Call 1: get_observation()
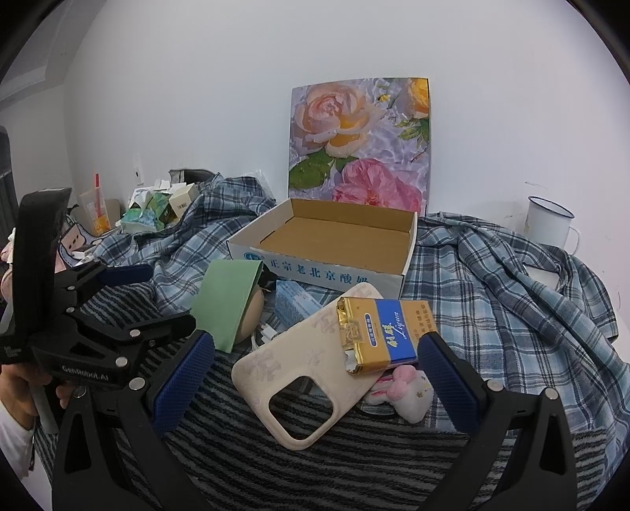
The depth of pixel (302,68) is 0.415 meters.
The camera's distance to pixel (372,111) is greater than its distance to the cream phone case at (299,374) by 0.235 meters.
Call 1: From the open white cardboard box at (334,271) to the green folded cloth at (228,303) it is 0.117 meters.
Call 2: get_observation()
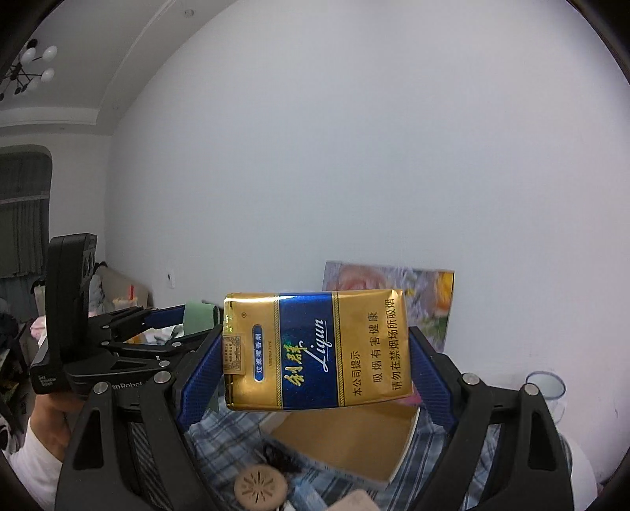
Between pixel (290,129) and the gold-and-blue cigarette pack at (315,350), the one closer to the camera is the gold-and-blue cigarette pack at (315,350).
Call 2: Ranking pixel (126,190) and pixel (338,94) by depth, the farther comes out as pixel (126,190).
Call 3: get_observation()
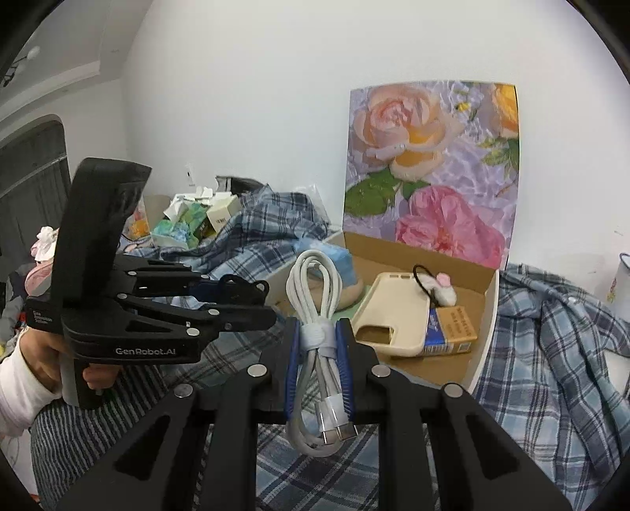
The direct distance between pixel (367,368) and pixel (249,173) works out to 0.698 meters.
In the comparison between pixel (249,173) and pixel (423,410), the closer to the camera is pixel (423,410).
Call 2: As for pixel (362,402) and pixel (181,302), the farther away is pixel (181,302).
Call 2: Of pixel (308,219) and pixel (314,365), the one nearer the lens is pixel (314,365).
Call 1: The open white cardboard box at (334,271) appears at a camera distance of 0.266 meters.
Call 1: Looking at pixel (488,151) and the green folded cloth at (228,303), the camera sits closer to the green folded cloth at (228,303).
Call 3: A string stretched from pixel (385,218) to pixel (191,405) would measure 0.379 meters.
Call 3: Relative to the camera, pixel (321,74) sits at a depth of 0.390 meters.
